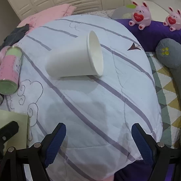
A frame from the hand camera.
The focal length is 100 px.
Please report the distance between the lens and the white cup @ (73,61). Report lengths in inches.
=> 5 in
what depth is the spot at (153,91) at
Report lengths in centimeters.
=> 15 cm
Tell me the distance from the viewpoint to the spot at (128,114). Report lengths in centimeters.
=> 13 cm
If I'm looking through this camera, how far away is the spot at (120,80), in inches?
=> 6 in
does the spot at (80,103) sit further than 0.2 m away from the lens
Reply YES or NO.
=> NO
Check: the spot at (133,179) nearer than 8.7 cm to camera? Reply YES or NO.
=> NO
